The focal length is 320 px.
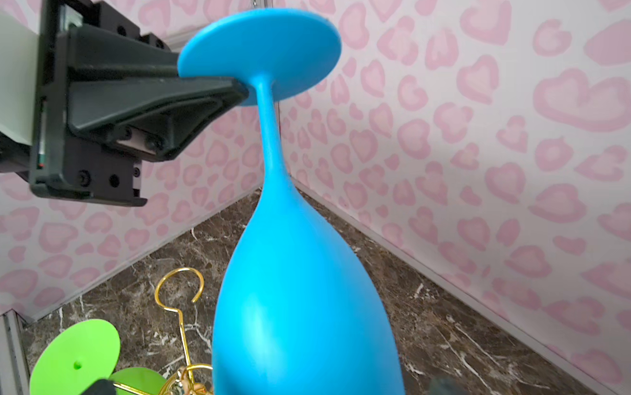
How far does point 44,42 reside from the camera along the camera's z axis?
0.144m

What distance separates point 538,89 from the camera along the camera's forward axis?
0.478 metres

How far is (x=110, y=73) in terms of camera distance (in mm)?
139

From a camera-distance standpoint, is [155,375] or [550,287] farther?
[550,287]

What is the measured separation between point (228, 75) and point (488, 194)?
545 millimetres

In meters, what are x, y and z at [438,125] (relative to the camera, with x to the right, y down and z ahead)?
(0.203, -0.113, 0.591)

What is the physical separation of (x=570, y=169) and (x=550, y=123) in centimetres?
6.4

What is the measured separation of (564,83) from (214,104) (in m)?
0.477

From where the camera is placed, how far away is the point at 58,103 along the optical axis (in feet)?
0.444

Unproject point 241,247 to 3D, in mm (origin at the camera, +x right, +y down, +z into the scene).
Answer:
(-30, 19, 125)

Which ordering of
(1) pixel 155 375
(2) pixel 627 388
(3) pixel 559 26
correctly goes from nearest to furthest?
(1) pixel 155 375 → (3) pixel 559 26 → (2) pixel 627 388

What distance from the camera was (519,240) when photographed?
577 mm

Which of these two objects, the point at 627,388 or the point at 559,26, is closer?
the point at 559,26

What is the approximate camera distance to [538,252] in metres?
0.564

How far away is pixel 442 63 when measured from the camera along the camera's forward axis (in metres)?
0.546

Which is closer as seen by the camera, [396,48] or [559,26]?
[559,26]

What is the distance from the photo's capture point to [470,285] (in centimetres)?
68.3

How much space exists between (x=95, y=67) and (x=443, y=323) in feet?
2.138

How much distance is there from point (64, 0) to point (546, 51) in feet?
1.696

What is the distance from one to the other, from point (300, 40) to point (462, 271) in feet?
2.151

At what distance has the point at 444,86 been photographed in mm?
559

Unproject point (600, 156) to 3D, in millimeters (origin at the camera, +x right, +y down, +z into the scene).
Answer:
(351, -46, 463)

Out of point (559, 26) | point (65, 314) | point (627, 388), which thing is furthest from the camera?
point (65, 314)
